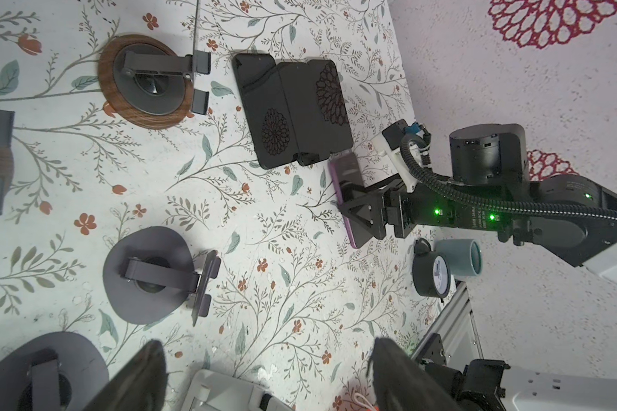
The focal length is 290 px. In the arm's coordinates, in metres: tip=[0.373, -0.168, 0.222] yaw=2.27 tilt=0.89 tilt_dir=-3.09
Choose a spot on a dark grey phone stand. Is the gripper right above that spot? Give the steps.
Dark grey phone stand: pixel (150, 276)
Going straight down, the gripper lands at: (127, 291)
Offset right in the picture: about 0.016 m
Offset up in the picture: about 0.013 m
Picture right, in the arm's axes = (cos(yaw), sin(yaw)) = (cos(2.27), sin(2.27)) = (-0.644, 0.765)
Picture up, in the arm's axes = (-sin(yaw), cos(yaw)) = (-0.765, -0.644)
Move = offset right * picture right + offset up * picture up = 0.016 * (-0.644, 0.765) + 0.013 * (-0.765, -0.644) = (-0.020, 0.004) m
Goal = tip + move = (0.373, -0.168) + (-0.020, 0.004) = (0.353, -0.164) m
Distance to move = sqrt((-0.020)^2 + 0.004^2) = 0.02040 m
Lined up (within 0.02 m)? 0.02040 >= 0.02, so no
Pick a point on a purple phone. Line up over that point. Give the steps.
Purple phone: pixel (344, 169)
Going straight down, the gripper lands at: (127, 291)
Offset right in the picture: about 0.315 m
Offset up in the picture: about 0.161 m
Picture right, in the arm's axes = (cos(yaw), sin(yaw)) = (cos(2.27), sin(2.27)) = (-0.644, 0.765)
Picture up, in the arm's axes = (-sin(yaw), cos(yaw)) = (-0.765, -0.644)
Move = offset right * picture right + offset up * picture up = 0.315 * (-0.644, 0.765) + 0.161 * (-0.765, -0.644) = (-0.326, 0.137) m
Goal = tip + move = (0.373, -0.168) + (-0.326, 0.137) = (0.047, -0.031) m
Distance to move = sqrt((-0.326)^2 + 0.137^2) = 0.354 m
Lined up to begin with (within 0.02 m)? 0.354 >= 0.02, so no
